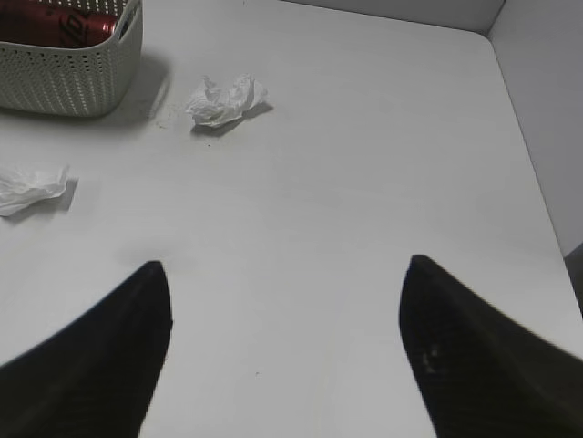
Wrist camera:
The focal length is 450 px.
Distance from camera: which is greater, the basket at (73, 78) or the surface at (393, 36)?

The surface at (393, 36)

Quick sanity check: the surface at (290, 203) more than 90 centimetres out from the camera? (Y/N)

N

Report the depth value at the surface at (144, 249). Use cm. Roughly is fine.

37 centimetres

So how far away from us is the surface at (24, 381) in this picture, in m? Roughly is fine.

0.07 metres

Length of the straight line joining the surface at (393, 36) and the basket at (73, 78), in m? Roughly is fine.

0.40 metres

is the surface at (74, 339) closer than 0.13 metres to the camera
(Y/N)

Y

